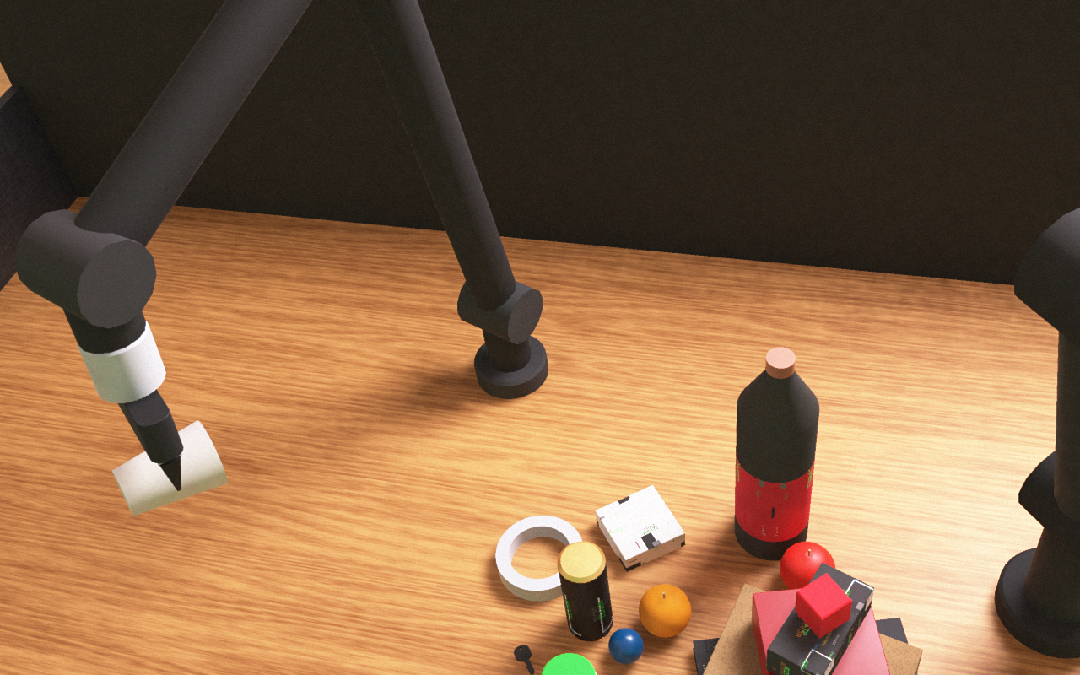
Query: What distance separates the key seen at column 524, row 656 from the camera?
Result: 4.4 ft
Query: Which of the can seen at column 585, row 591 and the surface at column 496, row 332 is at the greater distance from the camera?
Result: The surface at column 496, row 332
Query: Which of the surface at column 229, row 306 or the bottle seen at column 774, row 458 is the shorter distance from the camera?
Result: The bottle seen at column 774, row 458
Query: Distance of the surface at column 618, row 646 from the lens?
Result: 4.2 ft
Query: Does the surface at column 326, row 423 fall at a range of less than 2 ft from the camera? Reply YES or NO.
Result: NO
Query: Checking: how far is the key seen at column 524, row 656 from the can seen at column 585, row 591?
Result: 0.4 ft
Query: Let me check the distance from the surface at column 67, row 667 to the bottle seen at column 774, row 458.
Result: 2.9 ft
